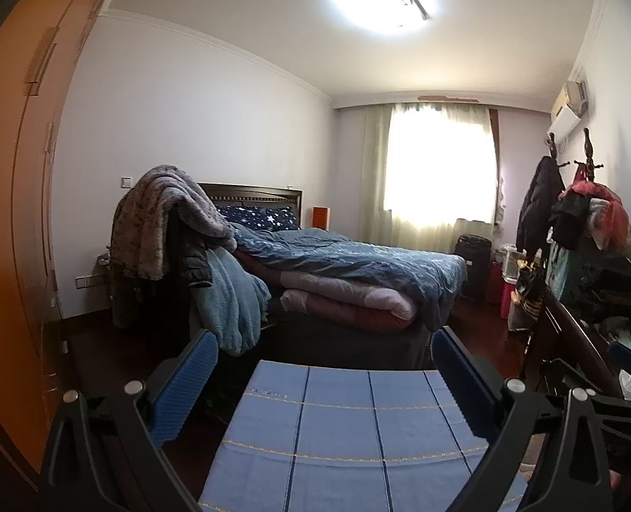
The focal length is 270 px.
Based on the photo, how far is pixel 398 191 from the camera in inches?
130.23

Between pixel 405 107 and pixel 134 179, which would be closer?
pixel 134 179

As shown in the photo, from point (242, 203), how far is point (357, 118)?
221.5cm

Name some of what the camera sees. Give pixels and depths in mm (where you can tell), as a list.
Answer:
- orange wardrobe (18, 227)
- blue checked cloth (347, 443): 423 mm

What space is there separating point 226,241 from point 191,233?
20.9 centimetres

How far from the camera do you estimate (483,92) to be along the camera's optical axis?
2.36m

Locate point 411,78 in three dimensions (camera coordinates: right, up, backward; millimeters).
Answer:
(1146, 2172, -2552)

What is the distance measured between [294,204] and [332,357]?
2555 mm

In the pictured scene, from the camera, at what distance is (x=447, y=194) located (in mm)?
2952

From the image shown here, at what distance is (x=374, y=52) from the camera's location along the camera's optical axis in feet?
6.92

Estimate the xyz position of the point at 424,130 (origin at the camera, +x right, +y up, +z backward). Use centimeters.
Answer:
(141.8, 164.5, -299.3)

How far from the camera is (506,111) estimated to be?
2.37 meters

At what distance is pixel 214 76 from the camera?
2.04 m

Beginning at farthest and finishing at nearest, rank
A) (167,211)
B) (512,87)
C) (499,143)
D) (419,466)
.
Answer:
(499,143), (512,87), (167,211), (419,466)

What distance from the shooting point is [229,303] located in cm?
84.2

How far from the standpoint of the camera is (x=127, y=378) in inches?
42.22

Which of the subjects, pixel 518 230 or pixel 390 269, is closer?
pixel 390 269

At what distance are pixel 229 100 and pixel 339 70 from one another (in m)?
1.38
